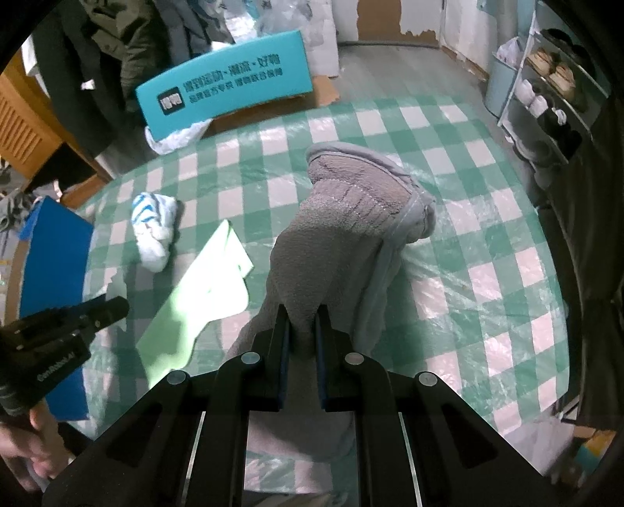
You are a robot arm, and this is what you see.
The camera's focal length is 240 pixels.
Query: What's the distance from my viewpoint to the thick grey fleece towel near (343, 234)? Answer in cm. A rough figure will do. Number only.
Result: 12
Query: What's the distance from my viewpoint to the spot at (467, 152)? Answer in cm. A rough figure will do. Number only.
Result: 21
Query: What's the distance from my viewpoint to the spot at (456, 179)? Answer in cm. A rough figure will do. Number only.
Result: 21
Query: What's the distance from my viewpoint to the spot at (369, 101)? Answer in cm. A rough figure will do. Number only.
Result: 25
Query: What's the distance from my viewpoint to the spot at (499, 288)? Answer in cm. A rough figure will do. Number only.
Result: 17
Query: What's the distance from my viewpoint to the spot at (151, 262)? Answer in cm. A rough figure will do. Number only.
Result: 22
Query: How far is it from the spot at (151, 262) over to the spot at (456, 179)? Answer in cm. A rough figure will do. Number only.
Result: 34
